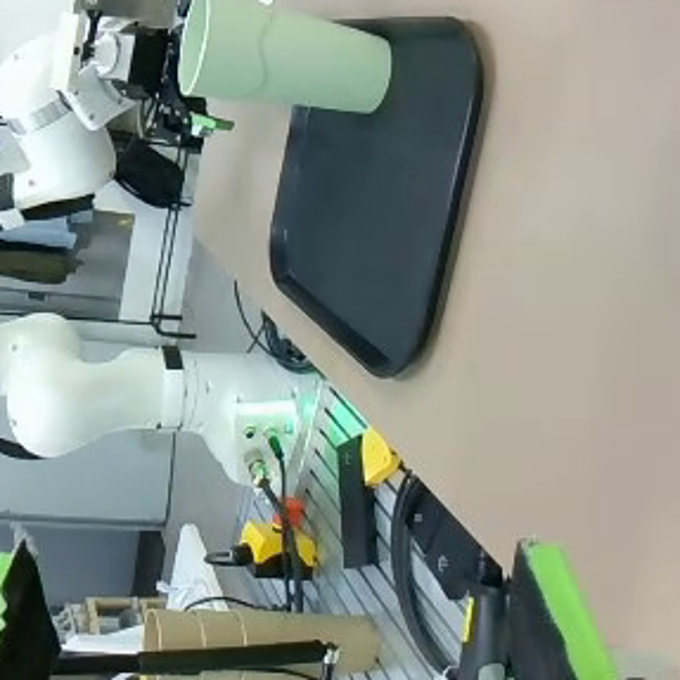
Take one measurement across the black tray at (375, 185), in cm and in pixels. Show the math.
True size ≈ 26.3 cm
Opposite edges: (341, 341), (405, 21)
Size in pixels = sqrt((405 - 341)^2 + (341 - 21)^2) = 326 px
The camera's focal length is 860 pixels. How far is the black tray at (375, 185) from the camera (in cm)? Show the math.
Distance from the camera = focal length * true size / size in pixels = 860 * 26.3 / 326 = 69.4 cm
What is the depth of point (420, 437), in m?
0.587
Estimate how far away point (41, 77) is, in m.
0.869
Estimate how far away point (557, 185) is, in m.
0.464
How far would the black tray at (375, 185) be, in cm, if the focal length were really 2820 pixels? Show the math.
Distance from the camera = focal length * true size / size in pixels = 2820 * 26.3 / 326 = 227.5 cm
